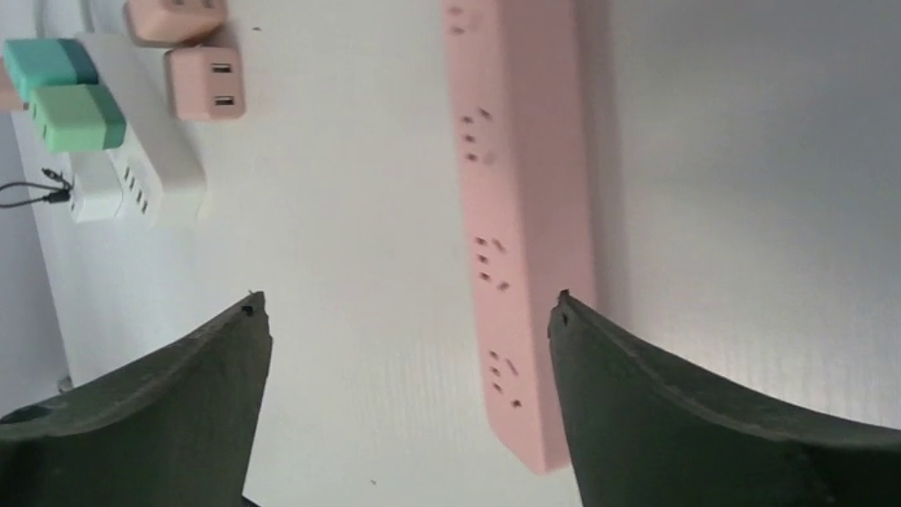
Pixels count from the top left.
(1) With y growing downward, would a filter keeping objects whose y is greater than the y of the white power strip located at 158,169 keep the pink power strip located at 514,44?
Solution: No.
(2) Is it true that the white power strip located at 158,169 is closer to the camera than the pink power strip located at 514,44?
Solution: No.
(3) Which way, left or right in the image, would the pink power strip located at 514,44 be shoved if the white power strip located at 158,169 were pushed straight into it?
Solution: Right.
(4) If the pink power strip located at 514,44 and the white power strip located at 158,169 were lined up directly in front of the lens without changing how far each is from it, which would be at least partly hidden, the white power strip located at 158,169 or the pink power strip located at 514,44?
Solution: The white power strip.
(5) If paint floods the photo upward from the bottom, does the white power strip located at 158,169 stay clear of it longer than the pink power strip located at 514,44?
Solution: No.
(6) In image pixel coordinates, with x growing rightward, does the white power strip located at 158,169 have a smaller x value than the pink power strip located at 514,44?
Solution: Yes.
